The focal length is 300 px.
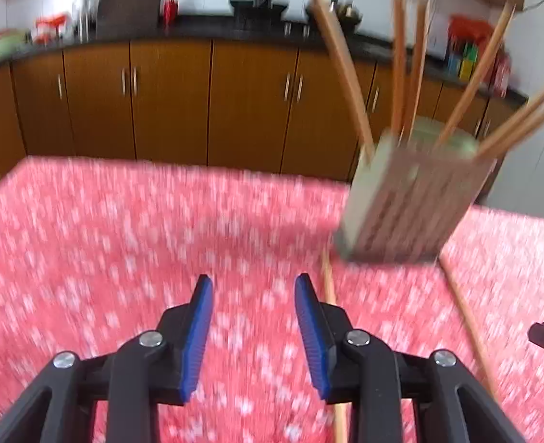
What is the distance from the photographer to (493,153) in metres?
0.210

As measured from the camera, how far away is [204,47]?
1074 mm

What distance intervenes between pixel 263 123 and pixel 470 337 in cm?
126.0

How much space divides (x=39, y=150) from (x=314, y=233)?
1.713 metres

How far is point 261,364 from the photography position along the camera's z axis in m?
0.202

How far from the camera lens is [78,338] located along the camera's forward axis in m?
0.183

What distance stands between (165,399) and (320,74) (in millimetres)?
1353

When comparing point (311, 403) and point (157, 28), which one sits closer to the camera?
point (311, 403)

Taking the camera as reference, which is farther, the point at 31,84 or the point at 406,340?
the point at 31,84

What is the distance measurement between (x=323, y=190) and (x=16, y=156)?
1708 millimetres

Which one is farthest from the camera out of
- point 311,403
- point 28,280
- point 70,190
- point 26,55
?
point 26,55

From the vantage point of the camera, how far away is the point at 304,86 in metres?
1.227

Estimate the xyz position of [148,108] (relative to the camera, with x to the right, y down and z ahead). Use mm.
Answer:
(-570, -526, 1220)

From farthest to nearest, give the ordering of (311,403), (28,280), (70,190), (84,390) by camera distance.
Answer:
(70,190) > (28,280) > (311,403) > (84,390)

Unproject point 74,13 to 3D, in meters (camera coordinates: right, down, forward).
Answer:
(-1.183, -1.261, 1.156)

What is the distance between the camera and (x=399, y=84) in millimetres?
167

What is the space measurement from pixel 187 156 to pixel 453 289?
1.346m

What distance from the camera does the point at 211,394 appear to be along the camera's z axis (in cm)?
17.7

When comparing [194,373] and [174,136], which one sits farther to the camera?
[174,136]

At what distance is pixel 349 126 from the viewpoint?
4.493ft

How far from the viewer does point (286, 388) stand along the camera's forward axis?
189 millimetres

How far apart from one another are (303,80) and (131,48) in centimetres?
78.9

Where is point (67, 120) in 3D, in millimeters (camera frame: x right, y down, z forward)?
(-1046, -513, 1188)
